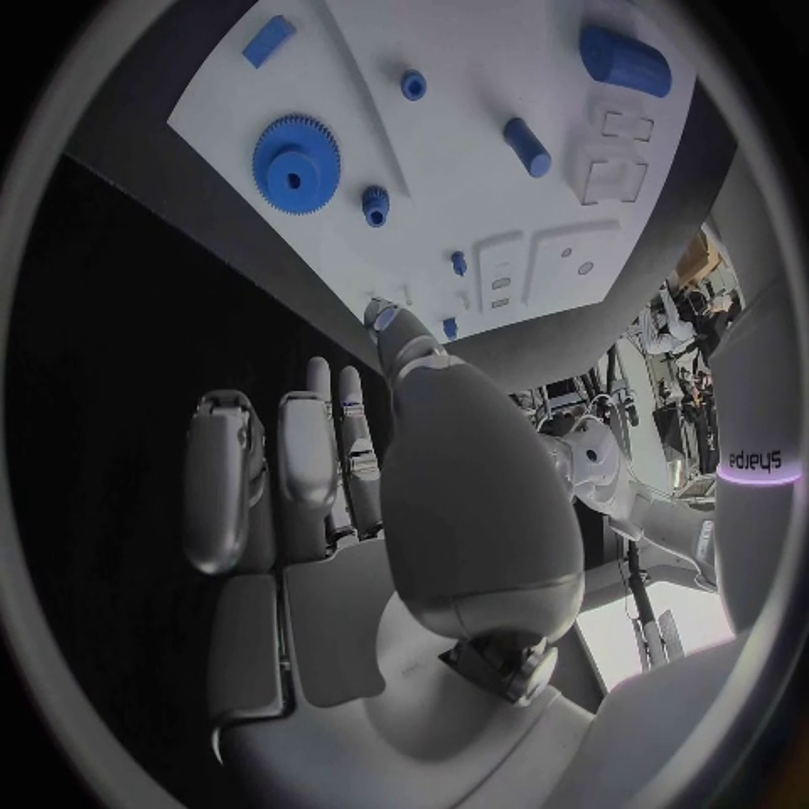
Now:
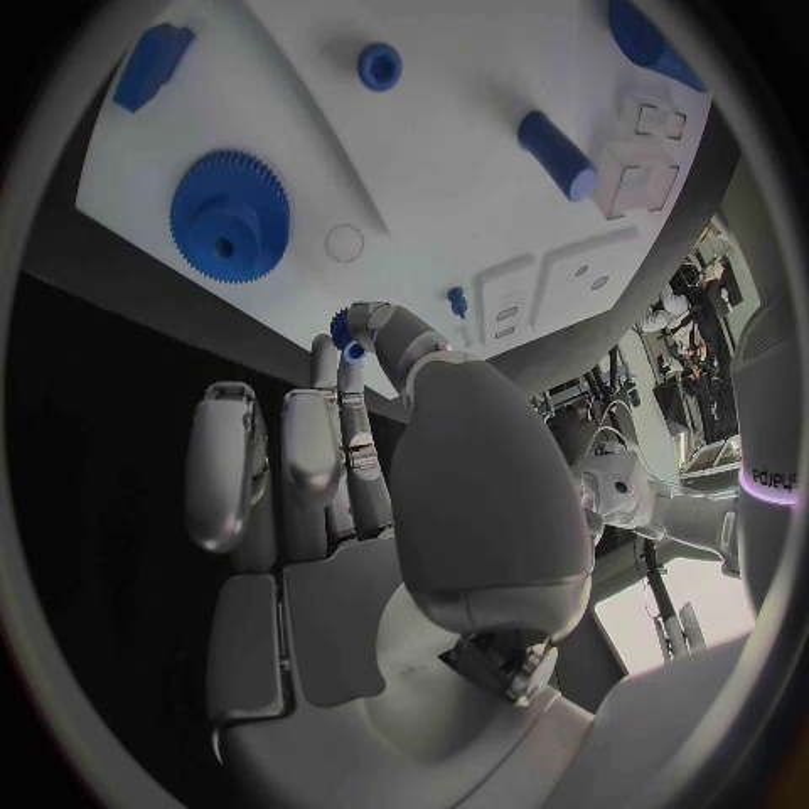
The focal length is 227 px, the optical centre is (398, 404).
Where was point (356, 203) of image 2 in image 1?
[388, 171]
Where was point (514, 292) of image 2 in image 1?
[507, 263]
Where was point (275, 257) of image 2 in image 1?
[327, 196]
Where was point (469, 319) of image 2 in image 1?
[469, 284]
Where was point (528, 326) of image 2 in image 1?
[521, 302]
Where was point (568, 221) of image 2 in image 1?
[552, 206]
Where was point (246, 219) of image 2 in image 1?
[315, 164]
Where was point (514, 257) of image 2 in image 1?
[507, 231]
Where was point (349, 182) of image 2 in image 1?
[385, 155]
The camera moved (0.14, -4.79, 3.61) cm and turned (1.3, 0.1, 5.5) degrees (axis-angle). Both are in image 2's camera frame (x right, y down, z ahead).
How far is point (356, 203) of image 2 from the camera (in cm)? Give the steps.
In image 1: (388, 171)
Lens distortion: too large to triangulate
Estimated depth ≈ 9.8 cm
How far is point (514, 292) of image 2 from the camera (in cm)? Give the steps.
In image 1: (507, 263)
Lens distortion: too large to triangulate
Estimated depth ≈ 17.9 cm
